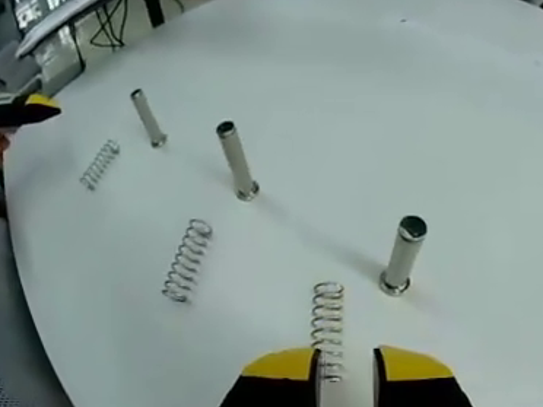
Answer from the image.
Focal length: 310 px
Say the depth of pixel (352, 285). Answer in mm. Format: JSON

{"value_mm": 161}

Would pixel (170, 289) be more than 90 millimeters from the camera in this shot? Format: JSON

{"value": true}

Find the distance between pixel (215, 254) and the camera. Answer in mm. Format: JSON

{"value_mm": 193}

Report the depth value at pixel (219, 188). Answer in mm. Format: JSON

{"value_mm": 227}

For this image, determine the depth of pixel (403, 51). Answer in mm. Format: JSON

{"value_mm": 326}

